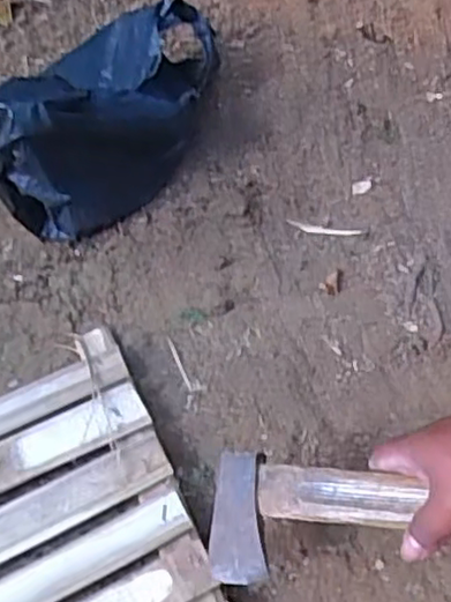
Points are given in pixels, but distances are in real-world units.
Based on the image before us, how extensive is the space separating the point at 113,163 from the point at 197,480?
313mm

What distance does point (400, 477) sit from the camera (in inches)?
19.39

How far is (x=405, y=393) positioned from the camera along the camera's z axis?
638 millimetres

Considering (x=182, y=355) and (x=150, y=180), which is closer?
(x=182, y=355)

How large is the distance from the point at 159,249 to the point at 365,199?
0.692 feet

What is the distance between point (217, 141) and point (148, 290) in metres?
0.20

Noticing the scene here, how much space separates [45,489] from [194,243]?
0.901 ft

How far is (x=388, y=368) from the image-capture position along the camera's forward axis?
65.6 cm

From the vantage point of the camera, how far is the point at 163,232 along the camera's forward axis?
0.78 meters

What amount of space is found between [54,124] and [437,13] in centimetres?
49.8

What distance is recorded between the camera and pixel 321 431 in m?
0.63

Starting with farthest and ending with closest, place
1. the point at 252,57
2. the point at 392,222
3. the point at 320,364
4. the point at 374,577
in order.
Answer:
the point at 252,57, the point at 392,222, the point at 320,364, the point at 374,577

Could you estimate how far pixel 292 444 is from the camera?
0.62 m

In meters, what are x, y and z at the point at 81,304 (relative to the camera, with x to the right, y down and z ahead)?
(-0.134, 0.004, 0.748)

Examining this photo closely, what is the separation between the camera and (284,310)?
0.70 metres

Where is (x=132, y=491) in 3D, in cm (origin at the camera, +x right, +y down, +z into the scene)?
(-7.1, 15.0, 61.0)

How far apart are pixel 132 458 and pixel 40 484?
7.5cm

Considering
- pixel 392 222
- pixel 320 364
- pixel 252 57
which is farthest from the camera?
pixel 252 57

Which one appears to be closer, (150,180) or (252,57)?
(150,180)

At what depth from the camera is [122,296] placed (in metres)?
0.74

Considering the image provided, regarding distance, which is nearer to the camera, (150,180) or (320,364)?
(320,364)

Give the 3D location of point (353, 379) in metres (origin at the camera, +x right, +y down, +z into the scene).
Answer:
(0.112, 0.069, 0.655)

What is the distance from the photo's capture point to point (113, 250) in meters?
0.78
